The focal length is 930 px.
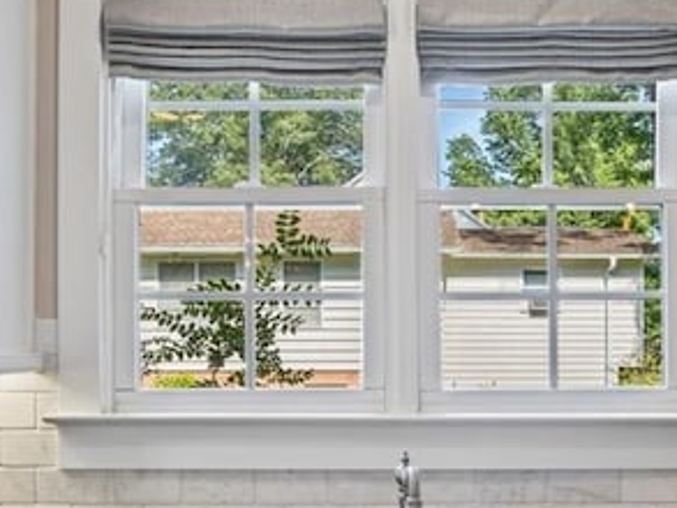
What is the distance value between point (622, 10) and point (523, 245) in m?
0.55

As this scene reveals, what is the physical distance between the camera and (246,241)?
2.09 meters

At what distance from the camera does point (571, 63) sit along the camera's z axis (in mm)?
2016

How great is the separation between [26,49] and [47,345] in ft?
2.06

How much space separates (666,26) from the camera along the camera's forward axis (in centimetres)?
201

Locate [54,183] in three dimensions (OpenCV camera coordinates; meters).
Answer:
(-0.61, -0.15, 2.06)

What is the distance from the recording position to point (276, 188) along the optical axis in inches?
82.0

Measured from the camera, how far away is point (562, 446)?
194cm

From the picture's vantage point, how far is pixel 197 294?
2.09 metres

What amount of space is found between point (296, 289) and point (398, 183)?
327 mm

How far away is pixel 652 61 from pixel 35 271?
1414 millimetres

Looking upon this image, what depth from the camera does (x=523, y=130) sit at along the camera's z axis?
2.09 meters

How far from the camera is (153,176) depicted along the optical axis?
213 cm

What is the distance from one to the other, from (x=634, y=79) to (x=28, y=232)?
4.41 feet

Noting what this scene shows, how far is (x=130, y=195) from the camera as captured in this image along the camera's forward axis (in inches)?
82.4

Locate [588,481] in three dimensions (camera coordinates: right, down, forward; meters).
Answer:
(0.54, 0.49, 1.96)

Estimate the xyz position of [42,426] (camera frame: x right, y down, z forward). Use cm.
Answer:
(-64, 37, 202)

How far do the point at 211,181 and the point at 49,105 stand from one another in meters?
0.38
